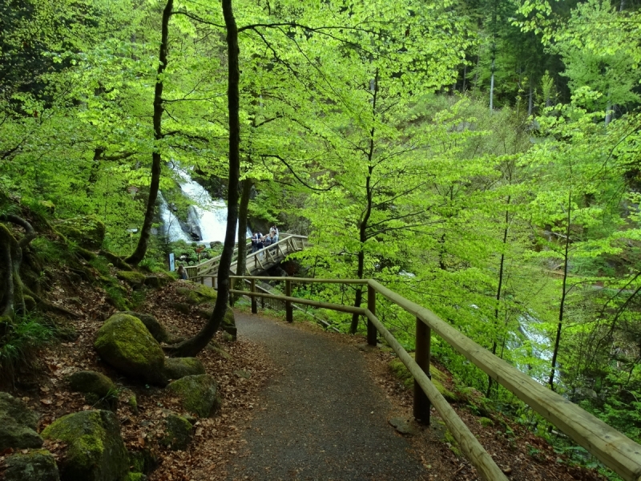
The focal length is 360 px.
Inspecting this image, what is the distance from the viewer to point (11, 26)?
10.4 metres

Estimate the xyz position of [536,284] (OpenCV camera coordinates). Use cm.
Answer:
(750, 152, 1237)

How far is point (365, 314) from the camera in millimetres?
5824

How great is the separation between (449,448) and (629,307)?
490 centimetres

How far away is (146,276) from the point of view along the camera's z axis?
754cm

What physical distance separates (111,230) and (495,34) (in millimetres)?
35481

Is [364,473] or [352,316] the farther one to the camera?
[352,316]

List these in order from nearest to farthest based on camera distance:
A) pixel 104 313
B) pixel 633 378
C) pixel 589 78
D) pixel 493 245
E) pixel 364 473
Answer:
pixel 364 473
pixel 104 313
pixel 493 245
pixel 633 378
pixel 589 78

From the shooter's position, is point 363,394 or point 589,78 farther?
point 589,78

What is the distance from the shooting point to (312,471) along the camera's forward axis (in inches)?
113

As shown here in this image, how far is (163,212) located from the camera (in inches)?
887

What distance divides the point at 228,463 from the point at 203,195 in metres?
19.1

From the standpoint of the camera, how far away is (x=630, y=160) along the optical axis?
5027mm

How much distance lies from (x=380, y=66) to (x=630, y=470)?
522cm

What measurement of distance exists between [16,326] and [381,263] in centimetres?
944

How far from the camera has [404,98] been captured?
653cm

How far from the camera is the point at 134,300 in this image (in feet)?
20.5

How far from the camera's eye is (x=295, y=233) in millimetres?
26938

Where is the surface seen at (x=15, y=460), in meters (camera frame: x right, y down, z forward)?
(-1.60, 1.15, 1.87)

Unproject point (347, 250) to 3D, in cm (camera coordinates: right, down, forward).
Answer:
(58, 22, 769)

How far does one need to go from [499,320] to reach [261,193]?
1260 cm

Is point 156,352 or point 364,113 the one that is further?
point 364,113

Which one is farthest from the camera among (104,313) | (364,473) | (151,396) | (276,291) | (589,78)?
(589,78)
